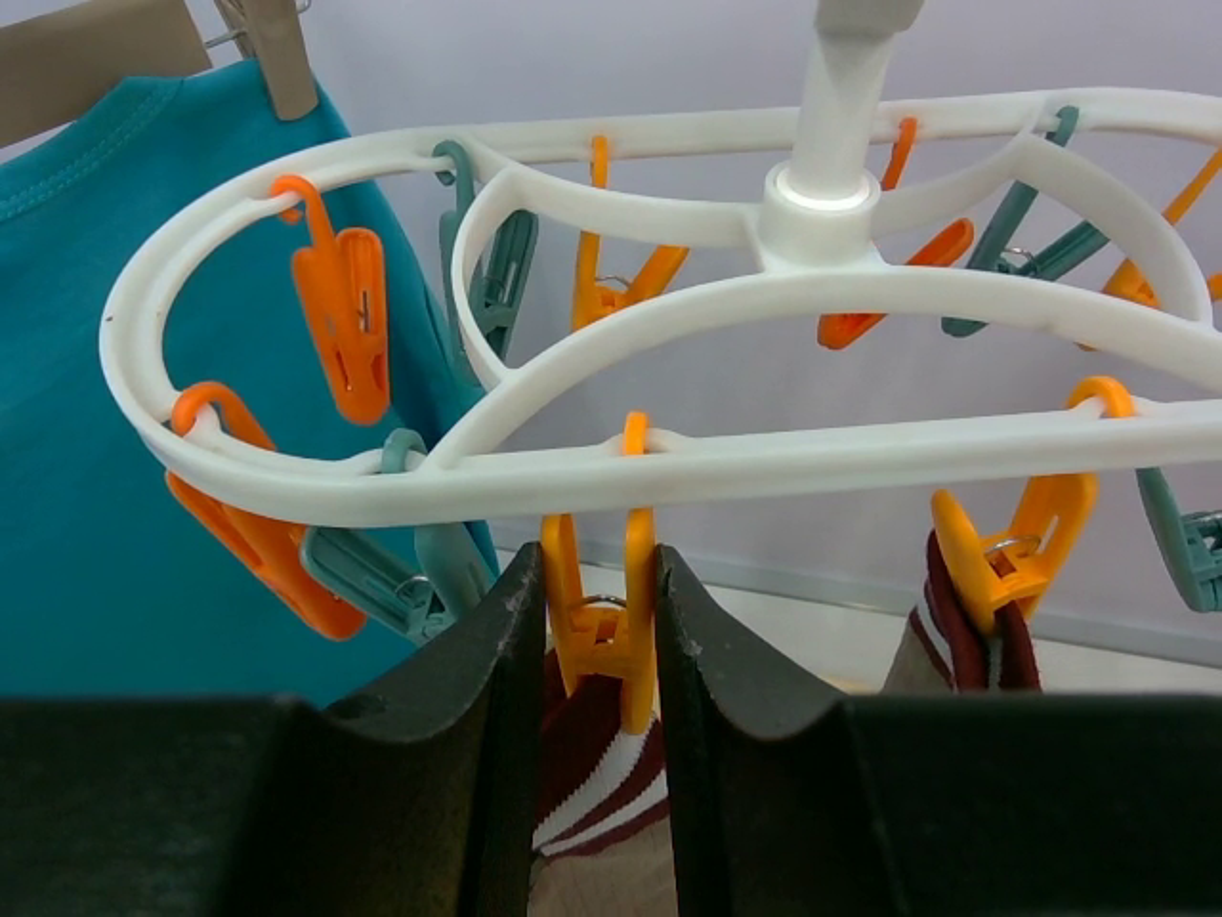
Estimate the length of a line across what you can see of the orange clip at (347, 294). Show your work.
Real size ≈ 2.4 cm
Endpoints: (303, 306), (384, 285)
Size in the image = √((384 - 303)² + (306 - 285)²) = 84 px
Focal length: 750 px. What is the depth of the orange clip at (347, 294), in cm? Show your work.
Distance from the camera = focal length × real size / size in the image = 750 × 2.4 / 84 = 21.4 cm
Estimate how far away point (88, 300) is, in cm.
26.4
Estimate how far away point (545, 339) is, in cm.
55.7
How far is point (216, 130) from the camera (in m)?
0.29
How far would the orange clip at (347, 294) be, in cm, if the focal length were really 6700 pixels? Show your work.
Distance from the camera = focal length × real size / size in the image = 6700 × 2.4 / 84 = 191.4 cm
